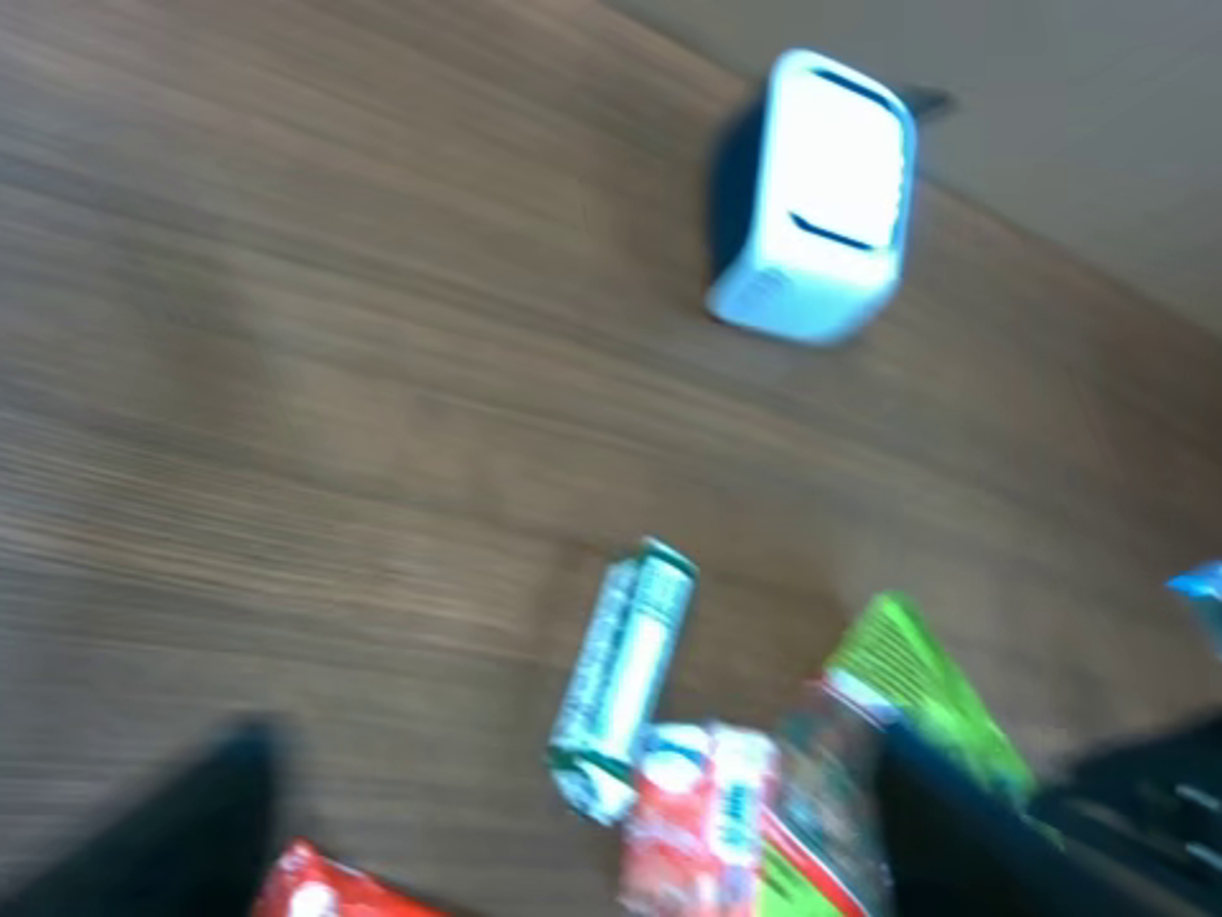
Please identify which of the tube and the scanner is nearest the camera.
The tube

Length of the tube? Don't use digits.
Eleven centimetres

